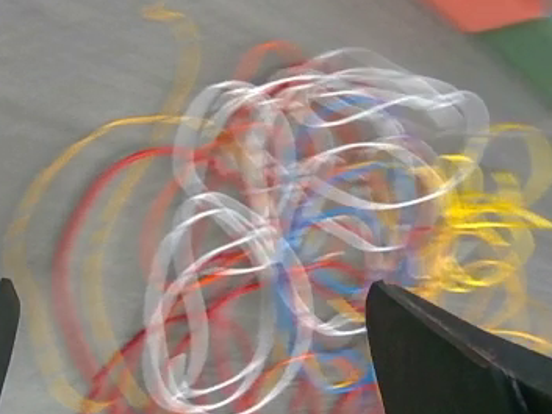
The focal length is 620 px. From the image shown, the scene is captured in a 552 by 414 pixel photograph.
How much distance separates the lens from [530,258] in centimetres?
58.3

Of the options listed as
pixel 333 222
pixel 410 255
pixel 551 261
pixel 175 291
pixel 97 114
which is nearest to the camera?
pixel 97 114

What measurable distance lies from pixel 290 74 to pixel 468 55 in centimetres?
20.9

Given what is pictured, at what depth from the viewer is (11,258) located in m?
0.257

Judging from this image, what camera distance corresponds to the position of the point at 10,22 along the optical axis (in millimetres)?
259

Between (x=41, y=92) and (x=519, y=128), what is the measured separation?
443 millimetres

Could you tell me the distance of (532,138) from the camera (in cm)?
58.9

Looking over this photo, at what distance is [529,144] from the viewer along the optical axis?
1.917 ft

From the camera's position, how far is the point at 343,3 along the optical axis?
0.413 m

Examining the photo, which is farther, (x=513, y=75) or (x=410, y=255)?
(x=513, y=75)

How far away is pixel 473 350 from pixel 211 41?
270mm

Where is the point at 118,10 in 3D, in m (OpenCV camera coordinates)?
(-0.078, -0.097, 0.297)

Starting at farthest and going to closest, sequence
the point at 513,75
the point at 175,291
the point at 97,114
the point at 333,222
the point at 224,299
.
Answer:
the point at 513,75, the point at 333,222, the point at 224,299, the point at 175,291, the point at 97,114

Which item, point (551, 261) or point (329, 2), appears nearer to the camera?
point (329, 2)

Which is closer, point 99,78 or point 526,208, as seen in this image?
point 99,78

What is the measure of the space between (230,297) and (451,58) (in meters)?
0.281

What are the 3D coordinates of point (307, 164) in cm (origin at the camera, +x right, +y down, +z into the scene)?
(1.8, -2.6, 37.9)

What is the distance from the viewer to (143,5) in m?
0.307

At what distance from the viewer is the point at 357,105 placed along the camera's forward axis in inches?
16.46

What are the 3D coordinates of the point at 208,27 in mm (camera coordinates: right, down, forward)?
(-37, -98, 336)

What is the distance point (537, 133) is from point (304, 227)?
325 mm

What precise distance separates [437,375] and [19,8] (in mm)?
240

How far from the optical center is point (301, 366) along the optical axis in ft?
1.226
